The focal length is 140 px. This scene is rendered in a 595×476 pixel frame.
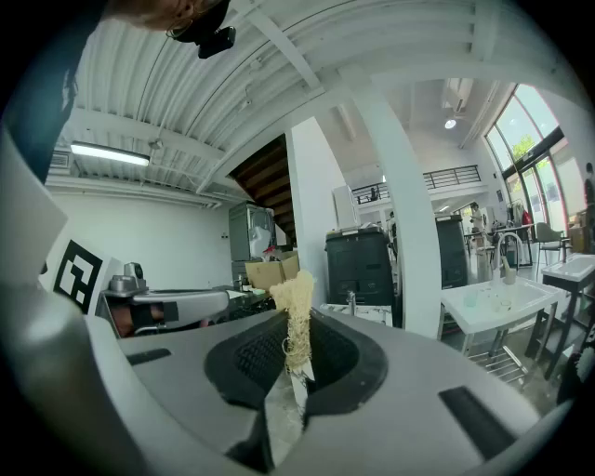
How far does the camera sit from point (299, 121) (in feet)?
4.364

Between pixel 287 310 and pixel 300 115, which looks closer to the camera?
pixel 287 310

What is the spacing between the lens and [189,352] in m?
0.042

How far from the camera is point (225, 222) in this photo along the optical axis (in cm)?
355.8

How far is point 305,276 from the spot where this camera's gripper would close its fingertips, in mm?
27

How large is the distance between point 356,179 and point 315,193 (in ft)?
14.746

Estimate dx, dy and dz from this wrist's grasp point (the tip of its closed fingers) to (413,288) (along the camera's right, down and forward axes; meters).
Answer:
(0.656, 0.224, 0.541)

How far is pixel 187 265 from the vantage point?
2.621 m

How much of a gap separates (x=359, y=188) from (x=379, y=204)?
3.700ft

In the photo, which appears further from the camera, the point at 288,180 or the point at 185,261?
the point at 185,261

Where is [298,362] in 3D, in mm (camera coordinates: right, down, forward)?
(0, 101, 95)

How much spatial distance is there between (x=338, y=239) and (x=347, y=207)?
1211 millimetres

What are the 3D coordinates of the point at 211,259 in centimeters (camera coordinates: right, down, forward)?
(-214.5, 49.0, 310.8)

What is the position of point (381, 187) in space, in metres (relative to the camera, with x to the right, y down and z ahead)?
(3.595, -2.293, 5.412)

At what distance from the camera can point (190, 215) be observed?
281.4 centimetres

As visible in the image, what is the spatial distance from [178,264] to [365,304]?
3446 millimetres

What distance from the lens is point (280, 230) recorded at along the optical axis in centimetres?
343.2

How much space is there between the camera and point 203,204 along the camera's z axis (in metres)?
2.957

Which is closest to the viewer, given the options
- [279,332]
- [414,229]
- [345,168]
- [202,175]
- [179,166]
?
[279,332]

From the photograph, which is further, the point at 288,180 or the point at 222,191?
the point at 222,191

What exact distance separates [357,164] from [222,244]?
5.396 meters

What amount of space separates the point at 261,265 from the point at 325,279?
29.51 inches

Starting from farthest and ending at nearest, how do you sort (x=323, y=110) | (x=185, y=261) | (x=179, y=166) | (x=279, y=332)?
(x=185, y=261) > (x=179, y=166) > (x=323, y=110) > (x=279, y=332)

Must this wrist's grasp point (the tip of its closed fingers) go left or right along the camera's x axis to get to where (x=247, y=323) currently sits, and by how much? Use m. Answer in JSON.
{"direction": "left", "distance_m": 0.025}

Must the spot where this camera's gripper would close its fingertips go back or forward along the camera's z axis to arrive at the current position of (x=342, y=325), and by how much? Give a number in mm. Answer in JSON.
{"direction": "back", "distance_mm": 32}

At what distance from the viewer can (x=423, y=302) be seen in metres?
0.607

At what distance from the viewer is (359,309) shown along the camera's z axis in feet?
2.605
